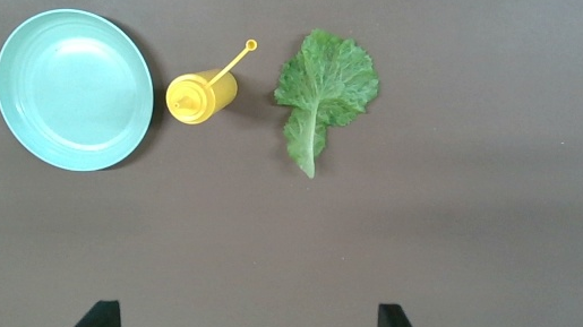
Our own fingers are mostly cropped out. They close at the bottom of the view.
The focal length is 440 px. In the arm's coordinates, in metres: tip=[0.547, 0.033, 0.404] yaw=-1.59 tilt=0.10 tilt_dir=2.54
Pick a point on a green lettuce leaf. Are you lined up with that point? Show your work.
Green lettuce leaf: pixel (328, 82)
Going straight down, the gripper lands at: (288, 140)
Offset right in the image ≈ 0.050 m
Offset up in the image ≈ 0.070 m
Image right, in the arm's axes = (cos(yaw), sin(yaw)) = (cos(-1.59), sin(-1.59)) = (-0.019, -1.000)
Image up, in the arm's axes = (-sin(yaw), cos(yaw)) = (1.000, -0.019)
Move = offset right · image right + offset up · image up = 0.050 · (-0.019, -1.000) + 0.070 · (1.000, -0.019) = (0.069, -0.051) m
Goal = tip + move = (0.547, 0.033) + (0.069, -0.051) = (0.616, -0.018) m
Length of the move = √(0.069² + (-0.051)²) = 0.086 m
Lined up (within 0.02 m)? 0.086 ≥ 0.02, so no
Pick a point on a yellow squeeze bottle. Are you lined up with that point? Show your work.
Yellow squeeze bottle: pixel (195, 95)
Going straight down, the gripper lands at: (288, 140)
Offset right in the image ≈ -0.079 m
Offset up in the image ≈ 0.064 m
Image right, in the arm's axes = (cos(yaw), sin(yaw)) = (cos(-1.59), sin(-1.59)) = (-0.019, -1.000)
Image up, in the arm's axes = (-sin(yaw), cos(yaw)) = (1.000, -0.019)
Move = offset right · image right + offset up · image up = -0.079 · (-0.019, -1.000) + 0.064 · (1.000, -0.019) = (0.066, 0.078) m
Goal = tip + move = (0.547, 0.033) + (0.066, 0.078) = (0.613, 0.111) m
Length of the move = √(0.066² + 0.078²) = 0.102 m
Lined up (within 0.02 m)? 0.102 ≥ 0.02, so no
